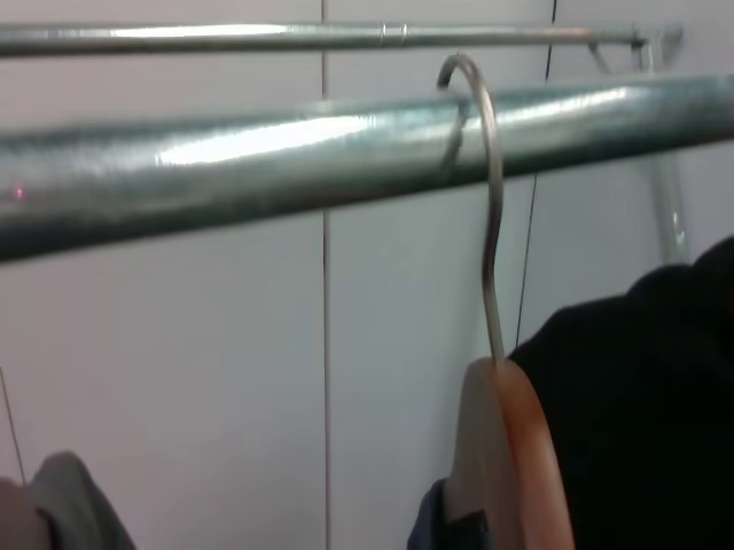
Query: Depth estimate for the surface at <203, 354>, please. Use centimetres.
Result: 85.8
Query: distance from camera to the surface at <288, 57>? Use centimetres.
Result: 79.1
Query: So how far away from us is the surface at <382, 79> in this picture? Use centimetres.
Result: 88.4
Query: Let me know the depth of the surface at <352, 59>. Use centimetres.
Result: 84.2
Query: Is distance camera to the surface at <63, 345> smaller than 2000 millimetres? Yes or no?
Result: yes
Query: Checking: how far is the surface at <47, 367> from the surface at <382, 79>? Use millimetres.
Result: 515
